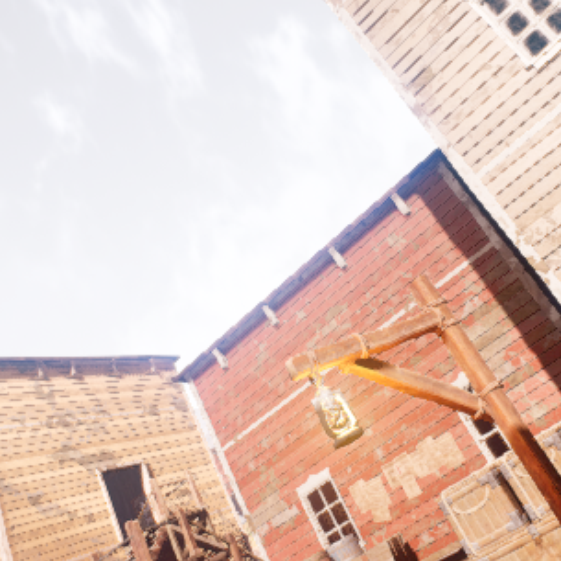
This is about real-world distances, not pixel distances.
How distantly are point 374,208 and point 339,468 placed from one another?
5.36 metres

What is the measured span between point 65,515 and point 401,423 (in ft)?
34.5

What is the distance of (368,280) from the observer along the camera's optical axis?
12.1 meters

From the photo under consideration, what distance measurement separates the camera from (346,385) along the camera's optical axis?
12197 mm

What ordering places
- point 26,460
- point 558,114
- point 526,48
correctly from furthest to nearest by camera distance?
point 26,460
point 526,48
point 558,114

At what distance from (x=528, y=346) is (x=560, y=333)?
57 centimetres

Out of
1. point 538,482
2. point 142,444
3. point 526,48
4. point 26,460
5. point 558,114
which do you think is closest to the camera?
point 538,482

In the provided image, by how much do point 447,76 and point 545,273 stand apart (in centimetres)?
323

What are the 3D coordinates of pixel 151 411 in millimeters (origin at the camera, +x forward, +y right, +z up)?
(21450, -4471, -4594)

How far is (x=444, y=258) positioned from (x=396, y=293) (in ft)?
3.95

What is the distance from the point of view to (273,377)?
43.8 feet

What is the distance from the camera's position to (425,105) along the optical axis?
28.0 feet

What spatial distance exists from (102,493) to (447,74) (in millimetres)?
15468

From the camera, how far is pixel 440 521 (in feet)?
35.3

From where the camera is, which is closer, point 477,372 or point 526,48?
point 477,372

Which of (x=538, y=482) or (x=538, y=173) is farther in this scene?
(x=538, y=173)

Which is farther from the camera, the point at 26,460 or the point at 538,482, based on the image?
the point at 26,460

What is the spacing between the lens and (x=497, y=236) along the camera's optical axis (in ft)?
34.7

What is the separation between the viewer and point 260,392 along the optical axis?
1351 centimetres

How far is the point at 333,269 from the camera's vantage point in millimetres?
12640

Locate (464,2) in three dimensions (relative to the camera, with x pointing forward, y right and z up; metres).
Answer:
(8.33, 2.72, 4.09)

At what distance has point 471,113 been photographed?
8110 mm

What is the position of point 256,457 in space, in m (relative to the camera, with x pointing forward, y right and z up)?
(13.41, -0.48, -3.93)
